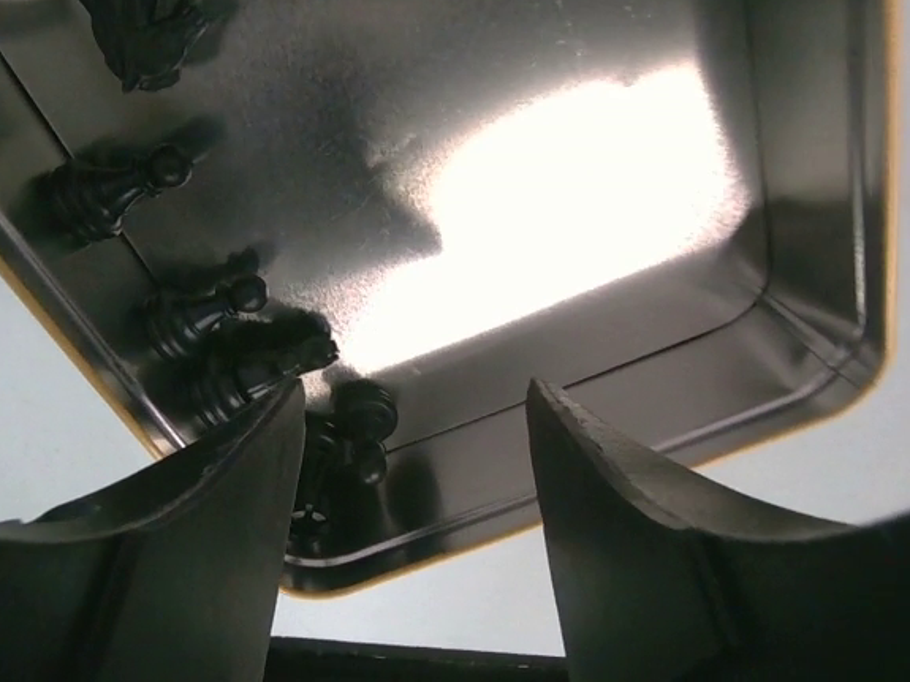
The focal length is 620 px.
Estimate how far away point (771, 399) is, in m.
0.178
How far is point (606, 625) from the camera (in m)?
0.084
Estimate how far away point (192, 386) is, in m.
0.175
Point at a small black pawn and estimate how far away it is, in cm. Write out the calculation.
Pixel: (94, 198)
Endpoints: (53, 206), (182, 184)
Apparent size = sqrt((182 - 53)^2 + (206 - 184)^2) = 131 px
Actual size ≈ 3.0 cm
Distance from the camera = focal length * actual size / apparent size = 620 * 3.0 / 131 = 14.2 cm
